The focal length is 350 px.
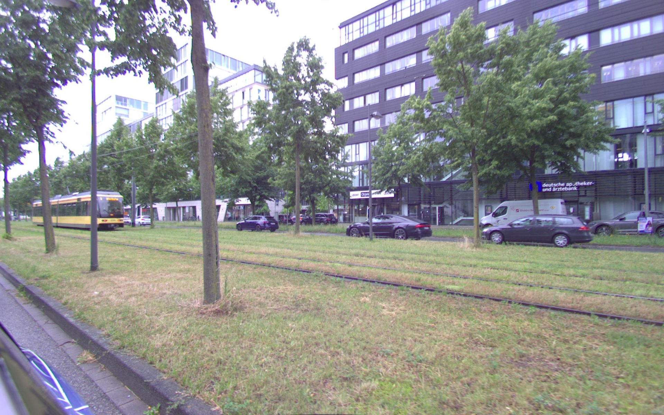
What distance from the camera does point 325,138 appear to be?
21.6 metres

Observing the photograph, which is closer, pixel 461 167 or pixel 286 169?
pixel 461 167

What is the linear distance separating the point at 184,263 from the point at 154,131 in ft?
93.7

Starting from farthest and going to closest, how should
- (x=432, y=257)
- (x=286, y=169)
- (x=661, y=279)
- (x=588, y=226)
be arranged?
1. (x=286, y=169)
2. (x=588, y=226)
3. (x=432, y=257)
4. (x=661, y=279)

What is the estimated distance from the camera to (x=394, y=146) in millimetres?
28624

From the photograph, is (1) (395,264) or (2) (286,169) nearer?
(1) (395,264)

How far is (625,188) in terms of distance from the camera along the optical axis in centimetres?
2933

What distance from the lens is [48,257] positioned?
10.7 metres

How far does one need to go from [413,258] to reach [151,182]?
28.5 meters

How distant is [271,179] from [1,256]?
28971 millimetres

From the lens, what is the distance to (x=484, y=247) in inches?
509

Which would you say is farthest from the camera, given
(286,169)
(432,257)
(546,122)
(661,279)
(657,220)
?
(286,169)

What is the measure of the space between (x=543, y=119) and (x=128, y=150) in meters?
32.6

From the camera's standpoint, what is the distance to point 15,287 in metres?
6.86

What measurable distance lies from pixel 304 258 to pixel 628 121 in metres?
33.5

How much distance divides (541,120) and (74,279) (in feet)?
47.0

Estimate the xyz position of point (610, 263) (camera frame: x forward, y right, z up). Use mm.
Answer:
(9250, 7617, -1491)

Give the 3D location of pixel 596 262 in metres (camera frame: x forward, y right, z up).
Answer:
(9.35, 7.30, -1.47)

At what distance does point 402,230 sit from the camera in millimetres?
17553

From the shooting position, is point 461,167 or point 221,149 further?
point 221,149

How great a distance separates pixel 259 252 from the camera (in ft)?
39.8

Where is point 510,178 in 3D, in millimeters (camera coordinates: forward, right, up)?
(22472, 11983, 1768)

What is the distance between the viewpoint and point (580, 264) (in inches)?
360
